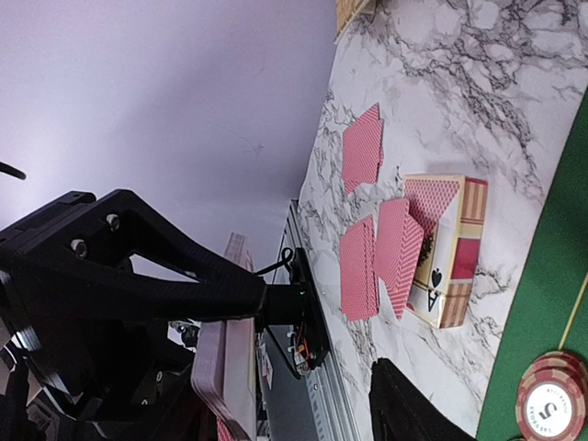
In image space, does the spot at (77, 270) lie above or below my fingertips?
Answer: Above.
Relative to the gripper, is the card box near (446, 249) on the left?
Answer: No.
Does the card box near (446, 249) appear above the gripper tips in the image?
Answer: Yes.
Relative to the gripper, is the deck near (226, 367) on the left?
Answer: Yes.
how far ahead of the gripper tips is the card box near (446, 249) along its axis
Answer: ~81 mm.
